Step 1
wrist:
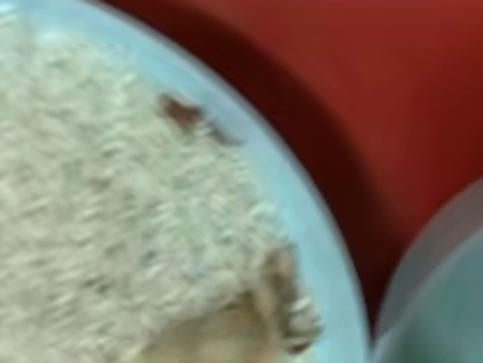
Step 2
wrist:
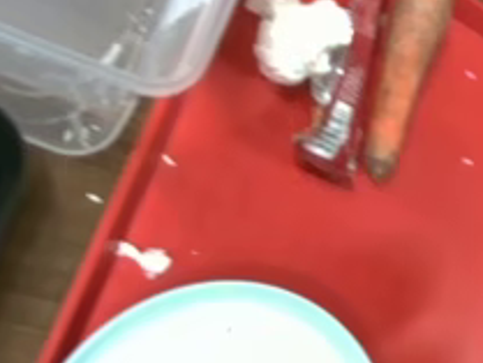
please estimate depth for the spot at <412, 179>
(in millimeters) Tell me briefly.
Looks like 446 mm.
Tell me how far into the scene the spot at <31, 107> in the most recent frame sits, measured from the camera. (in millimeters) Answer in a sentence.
I'd estimate 370 mm.
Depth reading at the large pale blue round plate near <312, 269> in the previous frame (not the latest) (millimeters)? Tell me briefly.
Maybe 173 mm.
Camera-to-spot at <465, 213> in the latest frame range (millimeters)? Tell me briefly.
457 mm.
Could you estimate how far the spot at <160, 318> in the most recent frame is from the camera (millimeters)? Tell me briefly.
380 mm from the camera.
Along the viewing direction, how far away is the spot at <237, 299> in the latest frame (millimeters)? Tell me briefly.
Estimated at 392 mm.
